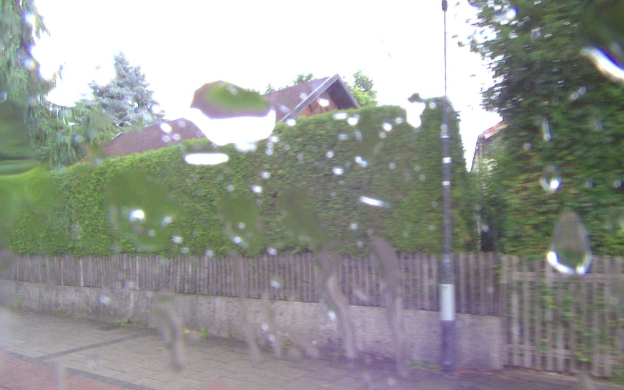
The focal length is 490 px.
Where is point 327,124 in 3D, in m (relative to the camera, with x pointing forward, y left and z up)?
(5.73, -0.19, 0.76)

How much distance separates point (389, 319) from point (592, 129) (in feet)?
8.49

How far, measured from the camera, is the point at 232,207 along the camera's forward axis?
6.66 meters

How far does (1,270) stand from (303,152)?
9.60 m

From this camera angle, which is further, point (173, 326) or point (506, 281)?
point (173, 326)

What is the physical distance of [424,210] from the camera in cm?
485

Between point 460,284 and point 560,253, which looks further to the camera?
point 460,284

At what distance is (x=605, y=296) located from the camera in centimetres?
377

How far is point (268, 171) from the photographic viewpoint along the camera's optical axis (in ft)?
20.3

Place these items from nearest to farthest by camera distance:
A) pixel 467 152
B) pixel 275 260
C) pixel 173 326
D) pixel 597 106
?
pixel 597 106 < pixel 467 152 < pixel 275 260 < pixel 173 326

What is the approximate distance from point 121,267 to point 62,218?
6.67 feet

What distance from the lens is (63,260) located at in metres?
9.78

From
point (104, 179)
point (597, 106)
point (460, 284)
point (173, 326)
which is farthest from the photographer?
point (104, 179)

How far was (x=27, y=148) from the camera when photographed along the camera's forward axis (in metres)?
16.5

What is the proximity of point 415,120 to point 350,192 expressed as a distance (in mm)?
1021

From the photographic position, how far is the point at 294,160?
591 centimetres

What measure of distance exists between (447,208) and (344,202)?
4.09 feet

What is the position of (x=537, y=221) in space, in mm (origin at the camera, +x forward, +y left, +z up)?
(4248, -2024, -221)

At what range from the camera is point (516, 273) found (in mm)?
4230

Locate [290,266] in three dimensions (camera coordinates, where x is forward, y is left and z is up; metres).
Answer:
(6.11, 0.26, -0.85)

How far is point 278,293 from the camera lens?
6166 mm

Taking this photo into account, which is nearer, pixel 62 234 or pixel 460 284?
pixel 460 284

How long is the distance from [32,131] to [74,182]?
27.7 feet
